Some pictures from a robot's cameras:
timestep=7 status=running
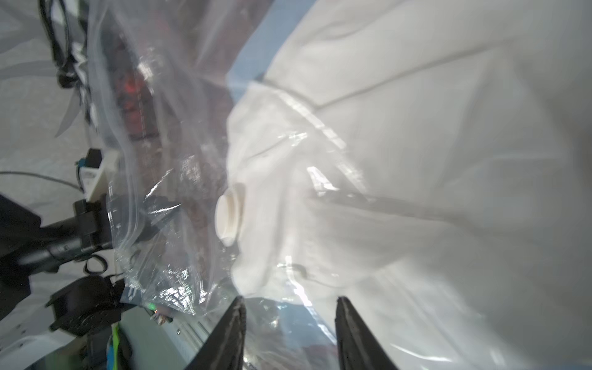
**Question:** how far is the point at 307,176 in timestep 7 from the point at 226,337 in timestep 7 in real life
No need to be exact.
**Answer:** 0.09 m.

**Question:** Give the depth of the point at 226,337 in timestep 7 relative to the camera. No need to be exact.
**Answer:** 0.07 m.

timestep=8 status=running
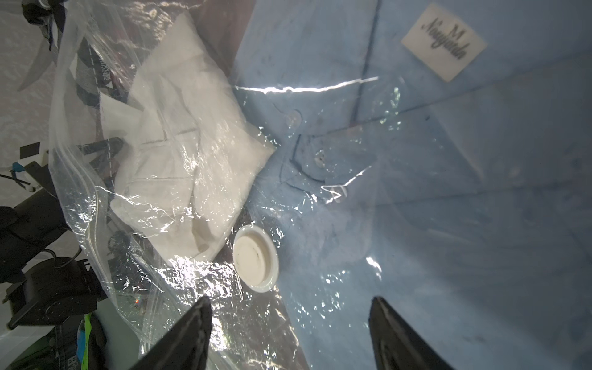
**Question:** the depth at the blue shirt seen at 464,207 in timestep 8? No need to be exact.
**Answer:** 0.11 m.

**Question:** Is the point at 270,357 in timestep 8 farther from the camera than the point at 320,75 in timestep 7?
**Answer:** Yes.

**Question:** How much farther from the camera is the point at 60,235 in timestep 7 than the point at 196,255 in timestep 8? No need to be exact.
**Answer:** 0.06 m.

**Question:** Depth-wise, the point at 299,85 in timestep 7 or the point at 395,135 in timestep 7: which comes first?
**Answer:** The point at 395,135 in timestep 7.

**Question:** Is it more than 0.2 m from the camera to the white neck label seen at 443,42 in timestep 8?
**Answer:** No.

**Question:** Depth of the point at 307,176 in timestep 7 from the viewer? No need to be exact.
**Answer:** 0.13 m.

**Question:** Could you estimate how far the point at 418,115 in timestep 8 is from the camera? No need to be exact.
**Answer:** 0.12 m.

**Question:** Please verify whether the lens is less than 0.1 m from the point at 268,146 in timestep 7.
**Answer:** No.

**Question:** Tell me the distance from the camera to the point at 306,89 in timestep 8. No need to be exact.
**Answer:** 0.15 m.

